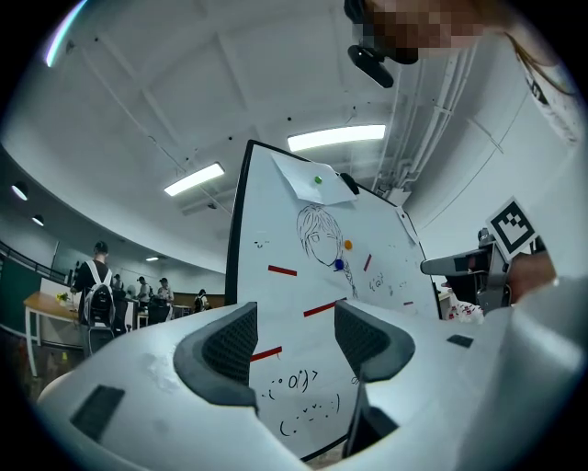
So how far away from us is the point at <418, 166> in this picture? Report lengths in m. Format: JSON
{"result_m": 1.77}

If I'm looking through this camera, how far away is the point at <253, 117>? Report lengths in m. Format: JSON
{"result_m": 1.81}

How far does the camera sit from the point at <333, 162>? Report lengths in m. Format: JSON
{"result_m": 2.65}

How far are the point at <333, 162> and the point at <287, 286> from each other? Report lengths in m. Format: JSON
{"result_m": 2.98}

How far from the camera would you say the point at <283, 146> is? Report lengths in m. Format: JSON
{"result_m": 2.38}

